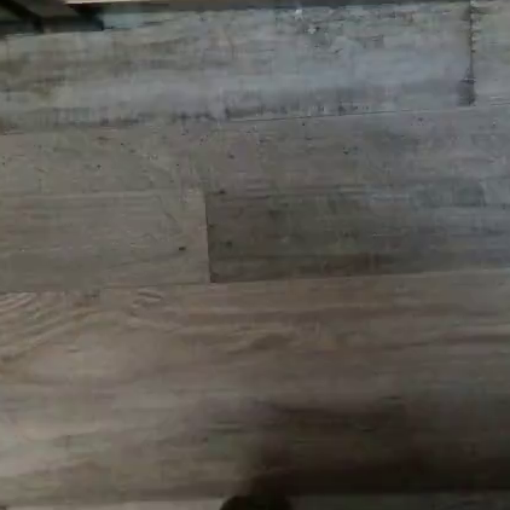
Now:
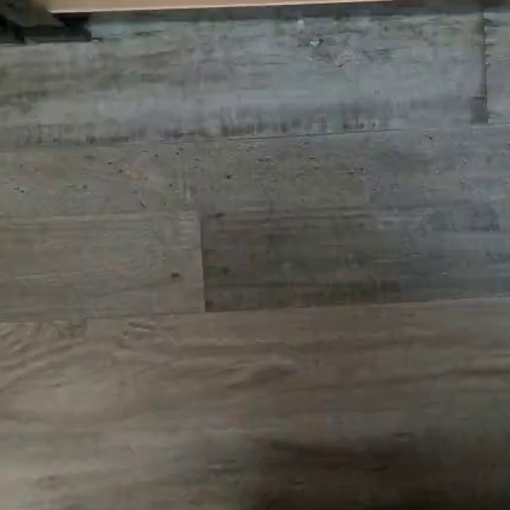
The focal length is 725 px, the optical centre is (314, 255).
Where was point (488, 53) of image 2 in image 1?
[475, 39]
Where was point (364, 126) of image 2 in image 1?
[358, 108]
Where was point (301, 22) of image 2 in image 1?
[299, 11]
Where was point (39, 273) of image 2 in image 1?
[56, 247]
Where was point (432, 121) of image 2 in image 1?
[421, 103]
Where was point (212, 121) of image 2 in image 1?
[215, 104]
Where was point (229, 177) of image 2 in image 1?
[232, 156]
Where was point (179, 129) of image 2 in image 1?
[186, 112]
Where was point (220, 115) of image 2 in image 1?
[223, 99]
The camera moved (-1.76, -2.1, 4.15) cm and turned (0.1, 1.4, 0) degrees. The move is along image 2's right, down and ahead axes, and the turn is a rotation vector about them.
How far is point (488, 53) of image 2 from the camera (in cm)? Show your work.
Same point in image 1: (475, 39)
Lens distortion: small
Corrected for the turn = (475, 39) rotated by (-0.1, -1.4, 0) degrees = (456, 41)
Parallax in x = 456 − 488 = -32 px
Pixels from centre = 456 − 314 = 142 px
Depth = (focal length × move right − pixels from centre × move ahead) ÷ parallax = (725 × (-1.76) − 142 × 4.15) ÷ (-32) = (-1276 − 589.3) ÷ (-32) = -1865.3 ÷ (-32) = 58.3 cm
